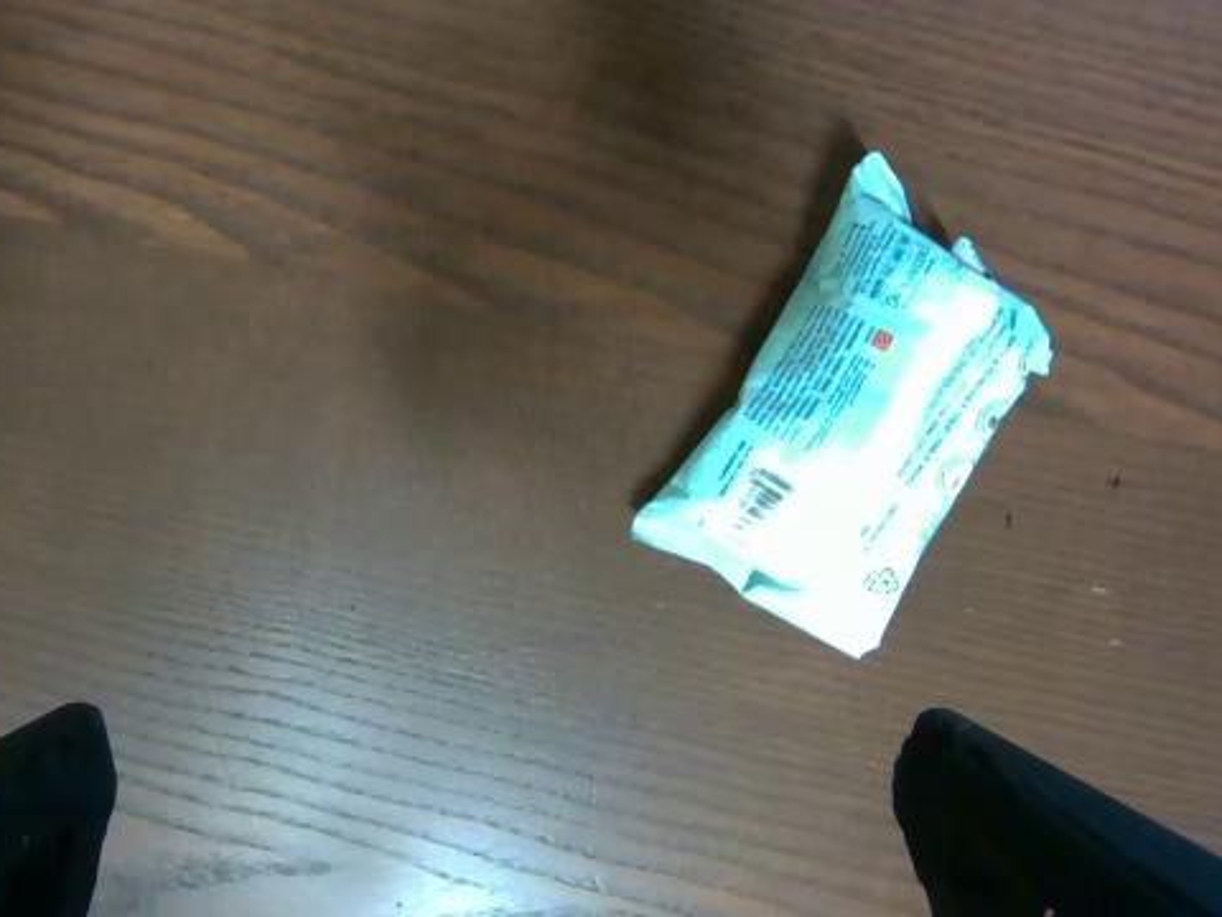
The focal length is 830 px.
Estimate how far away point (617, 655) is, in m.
0.26
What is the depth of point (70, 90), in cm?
25.7
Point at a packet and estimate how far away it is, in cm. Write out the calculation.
Position in the image: (808, 497)
Opposite edges: (761, 348), (965, 477)
Span in the image = sqrt((965 - 761)**2 + (477 - 348)**2) = 241 px
Actual span ~ 7.0 cm
Distance from the camera = focal length * actual span / span in the image = 830 * 7.0 / 241 = 24.1 cm
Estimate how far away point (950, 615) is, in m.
0.27
